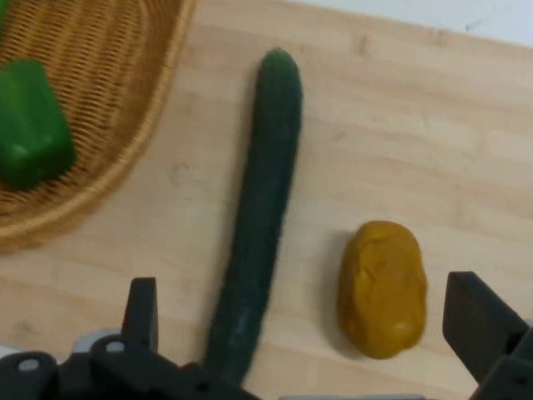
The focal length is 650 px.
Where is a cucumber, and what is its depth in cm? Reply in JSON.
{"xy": [277, 111], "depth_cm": 49.0}
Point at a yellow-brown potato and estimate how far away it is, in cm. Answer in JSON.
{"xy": [383, 284], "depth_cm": 41.7}
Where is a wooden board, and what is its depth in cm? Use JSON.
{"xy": [422, 138], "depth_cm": 52.3}
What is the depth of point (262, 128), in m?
0.486
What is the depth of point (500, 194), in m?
0.502
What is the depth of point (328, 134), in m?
0.525
